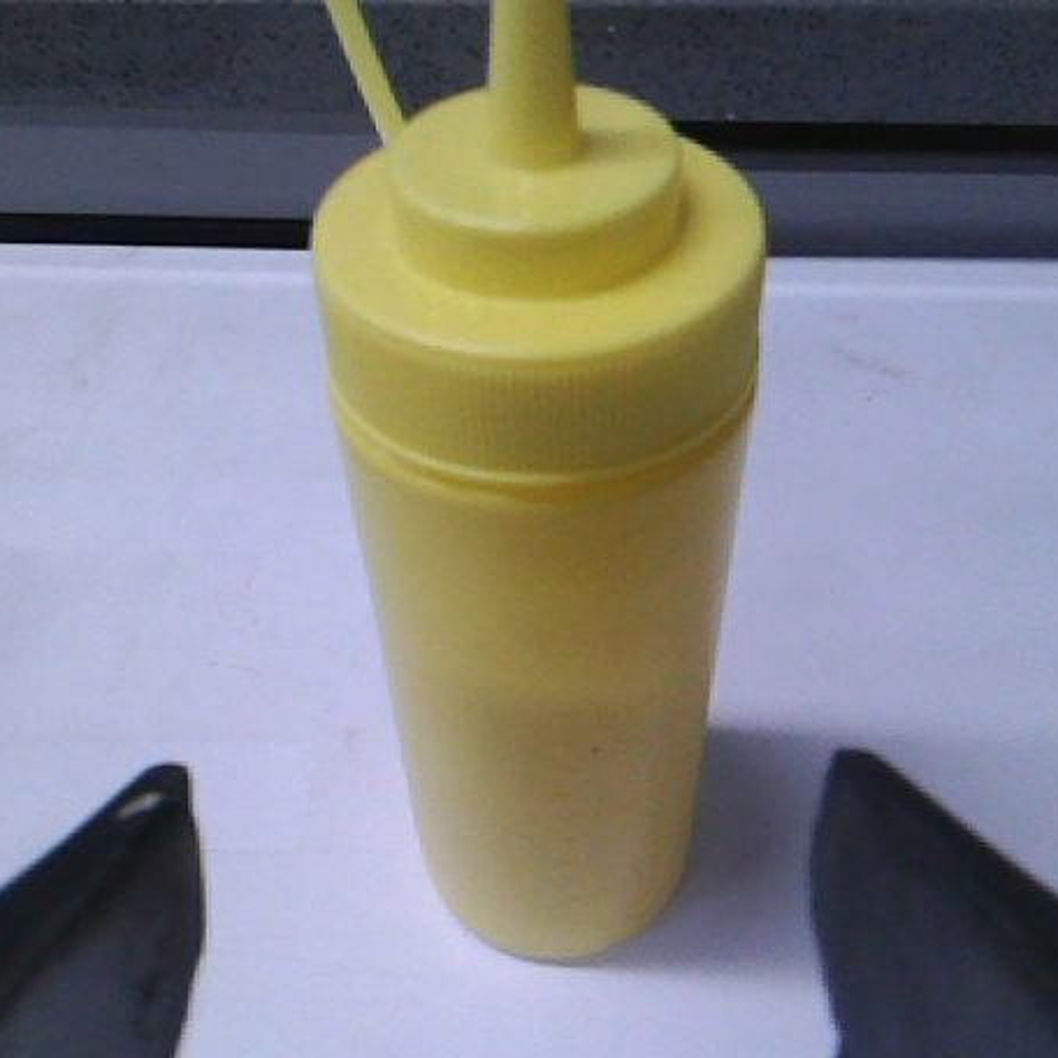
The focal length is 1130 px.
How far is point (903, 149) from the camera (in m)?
0.39
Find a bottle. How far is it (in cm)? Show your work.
Position in the image: (544, 537)
Endpoints: (351, 480), (741, 480)
Apparent size = 741 - 351 = 390 px
Actual size ≈ 5.3 cm
Depth = focal length * actual size / apparent size = 1130 * 5.3 / 390 = 15.4 cm
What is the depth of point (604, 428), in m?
0.13
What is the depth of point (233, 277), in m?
0.43
